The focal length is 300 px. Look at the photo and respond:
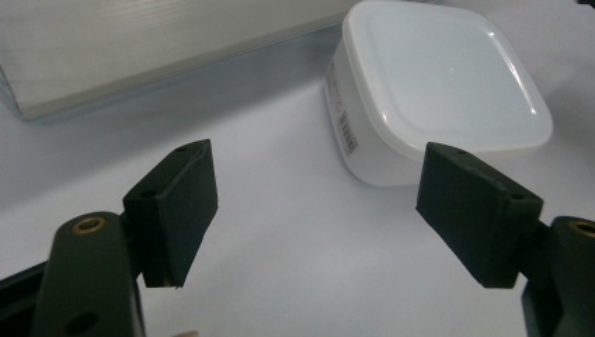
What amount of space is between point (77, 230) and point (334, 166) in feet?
0.531

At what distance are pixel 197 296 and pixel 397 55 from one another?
17.2cm

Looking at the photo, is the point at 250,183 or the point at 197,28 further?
the point at 197,28

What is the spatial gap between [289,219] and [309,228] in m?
0.013

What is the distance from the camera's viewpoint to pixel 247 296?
0.528 ft

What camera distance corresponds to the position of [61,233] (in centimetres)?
6.6

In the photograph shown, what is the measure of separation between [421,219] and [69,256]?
0.196 m

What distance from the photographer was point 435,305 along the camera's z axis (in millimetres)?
184

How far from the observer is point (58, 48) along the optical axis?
181 mm

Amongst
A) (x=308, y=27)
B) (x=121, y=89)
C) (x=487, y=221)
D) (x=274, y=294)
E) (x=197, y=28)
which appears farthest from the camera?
(x=308, y=27)

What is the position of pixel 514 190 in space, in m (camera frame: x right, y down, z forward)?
(0.055, 0.006, 0.075)

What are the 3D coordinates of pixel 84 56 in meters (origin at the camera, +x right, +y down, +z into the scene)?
(-0.128, -0.067, 0.183)

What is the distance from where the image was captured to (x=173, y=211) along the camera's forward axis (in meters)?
0.074

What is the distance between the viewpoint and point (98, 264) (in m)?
0.057

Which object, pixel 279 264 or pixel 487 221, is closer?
pixel 487 221

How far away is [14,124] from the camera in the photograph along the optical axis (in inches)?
6.68

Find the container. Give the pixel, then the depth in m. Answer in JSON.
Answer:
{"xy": [435, 90], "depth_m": 0.169}

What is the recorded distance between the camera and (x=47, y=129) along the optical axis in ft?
0.566
